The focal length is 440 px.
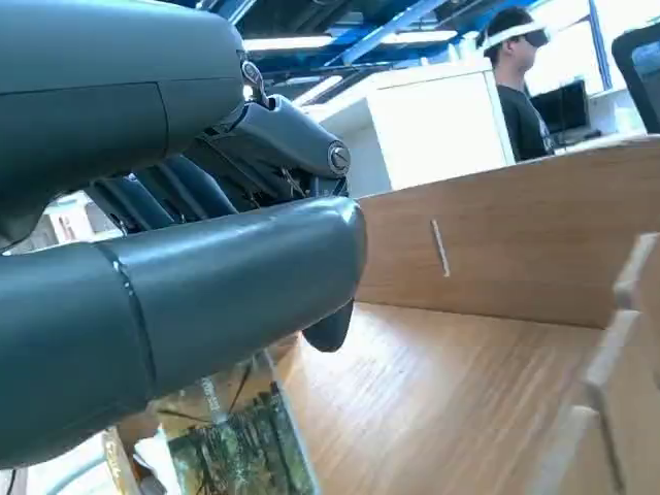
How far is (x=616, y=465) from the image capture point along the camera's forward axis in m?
0.084

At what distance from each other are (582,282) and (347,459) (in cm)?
11.1

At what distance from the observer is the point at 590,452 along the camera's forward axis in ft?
0.264

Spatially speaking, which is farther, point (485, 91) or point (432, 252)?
point (485, 91)

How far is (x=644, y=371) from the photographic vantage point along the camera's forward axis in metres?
0.093

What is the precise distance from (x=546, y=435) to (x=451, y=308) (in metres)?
0.089

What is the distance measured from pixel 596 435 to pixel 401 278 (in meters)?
0.169

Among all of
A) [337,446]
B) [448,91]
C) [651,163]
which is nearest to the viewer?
[651,163]

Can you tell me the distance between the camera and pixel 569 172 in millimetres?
152

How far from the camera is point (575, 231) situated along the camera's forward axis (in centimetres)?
15.7

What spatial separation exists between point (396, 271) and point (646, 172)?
0.447 feet

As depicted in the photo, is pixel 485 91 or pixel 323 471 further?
pixel 485 91

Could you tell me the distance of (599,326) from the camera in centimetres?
16.1

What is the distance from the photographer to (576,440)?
0.258ft

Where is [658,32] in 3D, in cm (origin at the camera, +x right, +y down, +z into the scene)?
(53.2, -35.0, 73.8)

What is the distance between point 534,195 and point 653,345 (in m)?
0.080

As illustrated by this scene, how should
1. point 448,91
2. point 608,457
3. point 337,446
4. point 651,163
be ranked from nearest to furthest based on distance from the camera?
point 608,457 → point 651,163 → point 337,446 → point 448,91

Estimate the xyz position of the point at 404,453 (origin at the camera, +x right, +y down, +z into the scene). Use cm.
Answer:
(2.8, 7.6, 16.4)

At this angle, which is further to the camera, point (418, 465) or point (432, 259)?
point (432, 259)

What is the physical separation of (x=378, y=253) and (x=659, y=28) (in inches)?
30.80

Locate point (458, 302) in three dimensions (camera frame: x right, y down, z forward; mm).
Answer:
(62, 27, 217)

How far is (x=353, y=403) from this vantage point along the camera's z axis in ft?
0.671

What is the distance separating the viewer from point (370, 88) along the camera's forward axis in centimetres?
47.0
